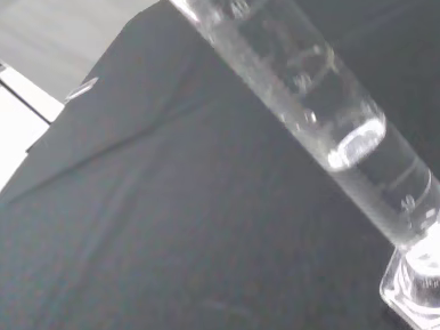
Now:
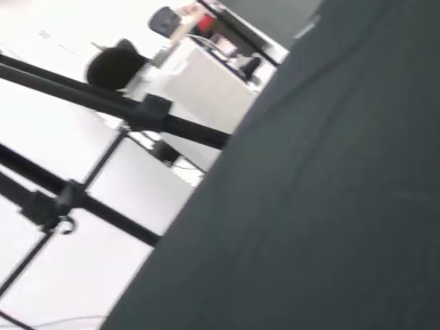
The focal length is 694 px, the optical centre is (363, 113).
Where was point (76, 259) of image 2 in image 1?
out of view
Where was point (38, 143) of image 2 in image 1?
out of view
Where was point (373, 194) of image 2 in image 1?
[184, 301]
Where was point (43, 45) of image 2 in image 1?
out of view
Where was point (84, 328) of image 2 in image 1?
out of view
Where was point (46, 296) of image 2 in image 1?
out of view
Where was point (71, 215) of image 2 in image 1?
out of view
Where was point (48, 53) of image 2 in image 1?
out of view
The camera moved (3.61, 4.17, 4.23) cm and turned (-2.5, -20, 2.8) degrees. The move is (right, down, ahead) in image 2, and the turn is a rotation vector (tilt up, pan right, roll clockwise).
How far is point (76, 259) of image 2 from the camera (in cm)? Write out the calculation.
Match in image 1: out of view, so can't triangulate
Estimated depth ~ 189.4 cm
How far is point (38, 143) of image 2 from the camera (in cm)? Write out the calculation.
Match in image 1: out of view, so can't triangulate
Estimated depth ~ 194.9 cm
